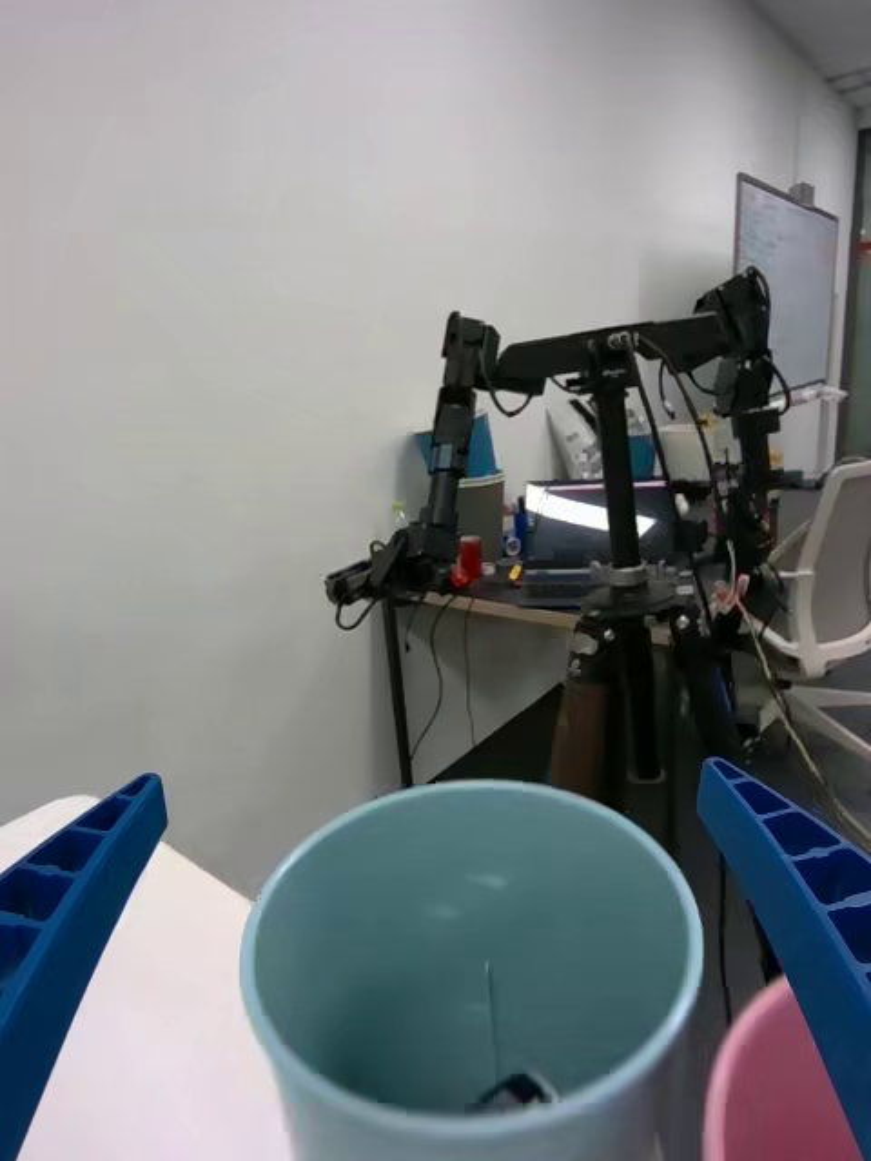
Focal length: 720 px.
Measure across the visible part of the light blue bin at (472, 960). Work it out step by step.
Actual size ~ 15.3 cm
Edges: (240, 971), (701, 971)
Size in pixels = 701 - 240 = 461 px
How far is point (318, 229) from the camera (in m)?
1.61
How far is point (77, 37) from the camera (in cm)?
119.2
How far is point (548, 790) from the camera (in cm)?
32.6
